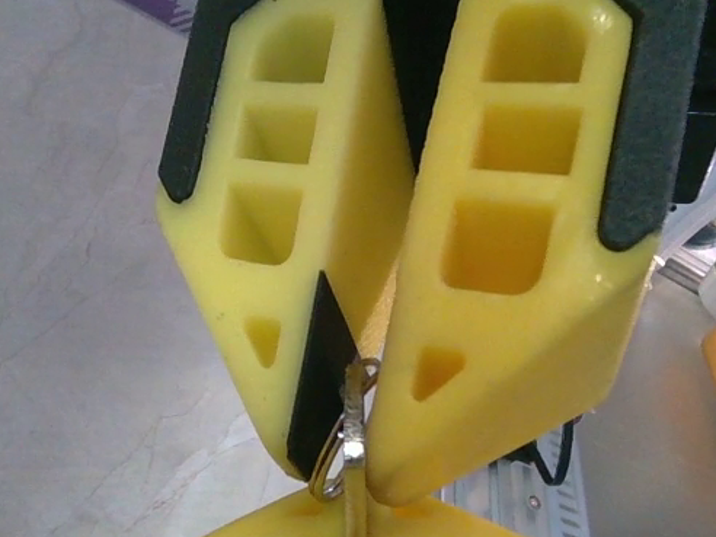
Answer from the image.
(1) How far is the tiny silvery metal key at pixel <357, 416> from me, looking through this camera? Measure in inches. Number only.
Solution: 2.6
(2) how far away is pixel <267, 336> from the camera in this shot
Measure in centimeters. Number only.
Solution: 6.7
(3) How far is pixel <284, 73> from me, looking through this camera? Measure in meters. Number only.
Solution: 0.080
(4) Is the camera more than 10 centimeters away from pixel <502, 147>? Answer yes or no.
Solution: no
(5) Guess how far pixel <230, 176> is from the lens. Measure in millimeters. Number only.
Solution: 72
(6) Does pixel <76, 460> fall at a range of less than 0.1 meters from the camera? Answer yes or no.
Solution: no
